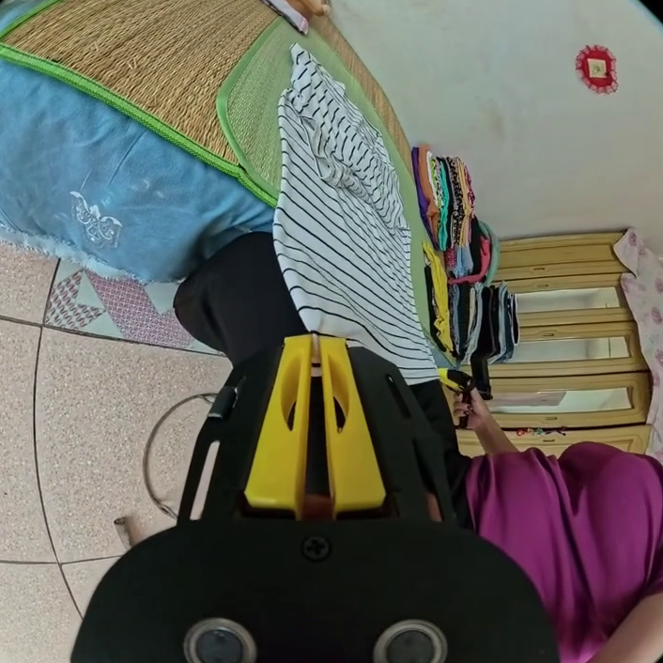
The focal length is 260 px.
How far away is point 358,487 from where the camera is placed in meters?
0.06

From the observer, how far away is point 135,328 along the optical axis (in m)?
0.68

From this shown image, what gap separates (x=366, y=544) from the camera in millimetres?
45

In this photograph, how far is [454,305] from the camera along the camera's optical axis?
5.700 feet

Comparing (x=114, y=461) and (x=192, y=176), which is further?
(x=114, y=461)

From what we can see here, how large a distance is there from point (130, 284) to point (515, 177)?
2.26m

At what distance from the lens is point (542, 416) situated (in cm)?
171.5

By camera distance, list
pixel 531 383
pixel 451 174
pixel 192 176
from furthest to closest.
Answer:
pixel 531 383 > pixel 451 174 > pixel 192 176

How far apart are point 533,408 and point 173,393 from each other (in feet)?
8.11

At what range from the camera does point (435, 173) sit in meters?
1.27

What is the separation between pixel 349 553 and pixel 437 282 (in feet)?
3.98

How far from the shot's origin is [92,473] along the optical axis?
19.34 inches

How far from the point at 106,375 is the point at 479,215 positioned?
101.13 inches

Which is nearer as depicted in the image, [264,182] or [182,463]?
[264,182]

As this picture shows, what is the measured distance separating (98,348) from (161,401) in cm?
26.5

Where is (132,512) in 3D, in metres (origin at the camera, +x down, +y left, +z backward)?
(0.570, 0.632, -0.567)

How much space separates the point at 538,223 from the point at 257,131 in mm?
2567

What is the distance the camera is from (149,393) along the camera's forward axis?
0.70 m

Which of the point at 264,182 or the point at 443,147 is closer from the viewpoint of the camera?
the point at 264,182

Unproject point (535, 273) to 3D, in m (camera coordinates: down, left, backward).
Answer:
(-0.533, -1.802, -1.919)

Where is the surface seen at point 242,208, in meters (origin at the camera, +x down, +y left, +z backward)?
(-0.162, 0.114, -0.316)

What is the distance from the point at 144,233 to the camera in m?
0.30

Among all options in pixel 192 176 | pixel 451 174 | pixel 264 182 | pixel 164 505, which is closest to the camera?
pixel 192 176
